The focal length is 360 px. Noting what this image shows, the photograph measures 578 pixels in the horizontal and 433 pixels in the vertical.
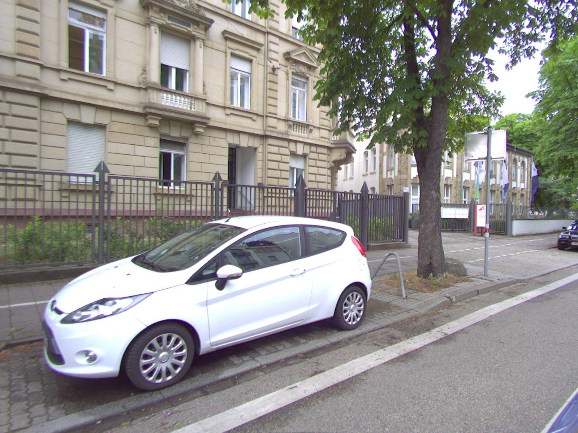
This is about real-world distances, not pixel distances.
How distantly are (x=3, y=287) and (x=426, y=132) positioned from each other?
326 inches

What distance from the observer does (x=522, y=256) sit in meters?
12.1

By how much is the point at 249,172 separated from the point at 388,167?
643 inches

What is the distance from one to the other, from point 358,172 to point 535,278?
28650 millimetres

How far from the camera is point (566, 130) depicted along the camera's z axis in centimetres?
1953

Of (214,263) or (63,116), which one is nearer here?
(214,263)

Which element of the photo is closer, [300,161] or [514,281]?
[514,281]

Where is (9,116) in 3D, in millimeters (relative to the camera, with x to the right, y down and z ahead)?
(-8269, -2854, 10945)

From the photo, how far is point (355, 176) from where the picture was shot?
3763 centimetres

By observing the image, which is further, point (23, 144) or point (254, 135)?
point (254, 135)

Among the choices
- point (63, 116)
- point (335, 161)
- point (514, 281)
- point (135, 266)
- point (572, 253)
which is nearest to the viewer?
point (135, 266)

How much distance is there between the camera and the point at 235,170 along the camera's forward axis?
18.0m

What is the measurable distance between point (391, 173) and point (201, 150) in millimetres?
18946

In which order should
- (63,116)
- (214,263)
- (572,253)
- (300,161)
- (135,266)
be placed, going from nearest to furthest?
(135,266) → (214,263) → (63,116) → (572,253) → (300,161)

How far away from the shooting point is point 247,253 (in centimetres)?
521

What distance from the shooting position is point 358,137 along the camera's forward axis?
1147 cm

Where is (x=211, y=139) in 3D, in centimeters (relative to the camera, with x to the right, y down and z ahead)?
(-325, -312, 1516)

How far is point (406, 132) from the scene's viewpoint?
7.00m

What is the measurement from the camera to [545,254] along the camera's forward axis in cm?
1301

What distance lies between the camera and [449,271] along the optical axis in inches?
321

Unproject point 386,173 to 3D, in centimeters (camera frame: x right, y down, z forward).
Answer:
(836, -355, 3030)

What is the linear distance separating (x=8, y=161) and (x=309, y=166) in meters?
11.9

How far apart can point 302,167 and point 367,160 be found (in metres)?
18.9
